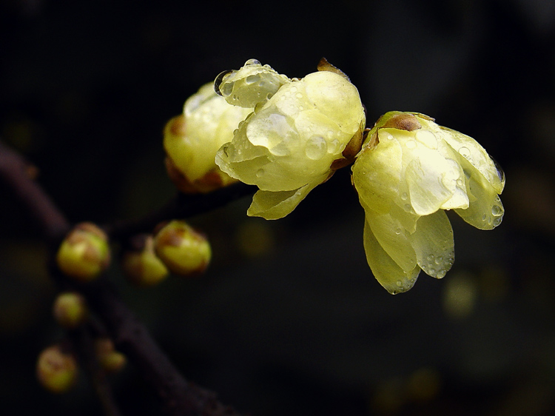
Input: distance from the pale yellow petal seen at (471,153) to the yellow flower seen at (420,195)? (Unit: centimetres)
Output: Approximately 1.0 centimetres.
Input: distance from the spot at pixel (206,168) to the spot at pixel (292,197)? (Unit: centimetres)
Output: Approximately 1.8 centimetres.
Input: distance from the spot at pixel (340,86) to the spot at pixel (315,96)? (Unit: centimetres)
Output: Approximately 0.4 centimetres.
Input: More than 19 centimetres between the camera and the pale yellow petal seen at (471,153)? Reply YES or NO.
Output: NO
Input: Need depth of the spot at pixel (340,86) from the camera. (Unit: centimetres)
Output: About 10.0 centimetres from the camera.
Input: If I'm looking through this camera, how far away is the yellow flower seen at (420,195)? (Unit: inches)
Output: About 3.8 inches from the camera.
